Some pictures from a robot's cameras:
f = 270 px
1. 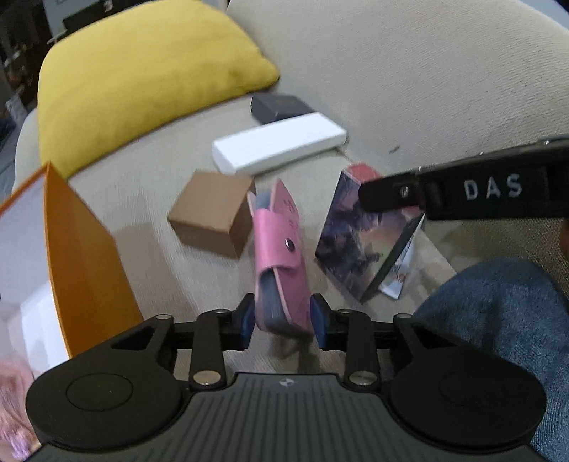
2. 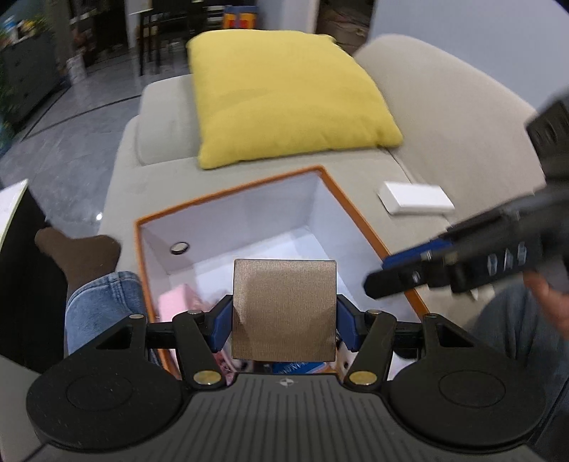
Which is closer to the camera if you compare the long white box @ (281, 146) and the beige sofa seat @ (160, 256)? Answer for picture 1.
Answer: the beige sofa seat
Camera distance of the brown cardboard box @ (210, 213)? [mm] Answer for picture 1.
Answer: about 190 millimetres
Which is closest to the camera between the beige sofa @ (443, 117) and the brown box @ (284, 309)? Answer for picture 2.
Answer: the brown box
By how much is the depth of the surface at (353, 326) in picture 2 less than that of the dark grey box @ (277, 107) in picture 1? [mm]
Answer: 195 millimetres
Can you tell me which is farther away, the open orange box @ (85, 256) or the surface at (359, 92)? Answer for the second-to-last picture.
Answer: the surface at (359, 92)
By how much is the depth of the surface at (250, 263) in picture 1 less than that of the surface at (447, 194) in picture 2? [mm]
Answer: 233 millimetres
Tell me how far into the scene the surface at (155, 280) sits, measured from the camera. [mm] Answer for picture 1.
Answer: about 209 millimetres
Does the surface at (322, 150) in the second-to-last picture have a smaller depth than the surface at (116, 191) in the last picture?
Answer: yes
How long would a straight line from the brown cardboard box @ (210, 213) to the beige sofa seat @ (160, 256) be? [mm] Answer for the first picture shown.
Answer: about 73 millimetres
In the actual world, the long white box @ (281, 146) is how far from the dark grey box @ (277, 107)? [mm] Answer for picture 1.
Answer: about 86 millimetres
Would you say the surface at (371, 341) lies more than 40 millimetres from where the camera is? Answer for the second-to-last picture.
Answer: yes
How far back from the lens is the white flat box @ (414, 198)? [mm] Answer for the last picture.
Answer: about 416 millimetres
